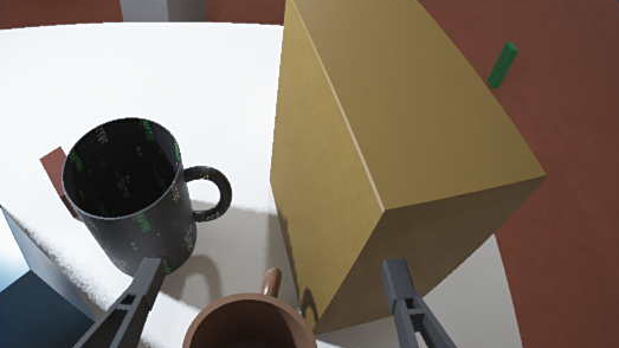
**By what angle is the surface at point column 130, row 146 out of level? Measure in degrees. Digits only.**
90

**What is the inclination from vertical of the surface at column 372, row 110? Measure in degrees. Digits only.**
90

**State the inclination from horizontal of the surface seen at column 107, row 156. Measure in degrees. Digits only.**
90

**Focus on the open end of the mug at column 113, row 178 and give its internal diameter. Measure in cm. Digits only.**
8.3

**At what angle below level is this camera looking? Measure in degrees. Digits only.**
53

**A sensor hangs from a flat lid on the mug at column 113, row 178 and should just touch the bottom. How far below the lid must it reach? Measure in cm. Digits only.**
9.6

